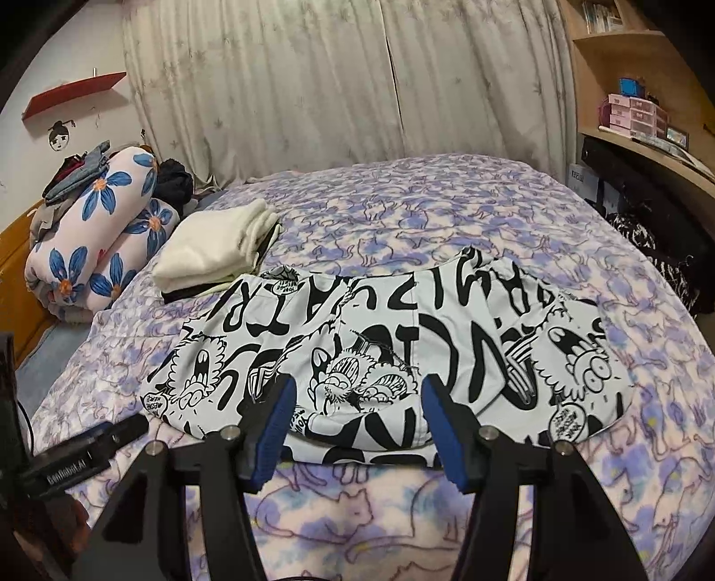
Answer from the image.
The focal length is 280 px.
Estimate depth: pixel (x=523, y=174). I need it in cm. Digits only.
80
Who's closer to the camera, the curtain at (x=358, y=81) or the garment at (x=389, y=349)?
garment
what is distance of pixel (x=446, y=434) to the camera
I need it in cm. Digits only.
8
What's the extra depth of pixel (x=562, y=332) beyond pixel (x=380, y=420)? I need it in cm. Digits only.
6
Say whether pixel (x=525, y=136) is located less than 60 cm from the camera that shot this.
No
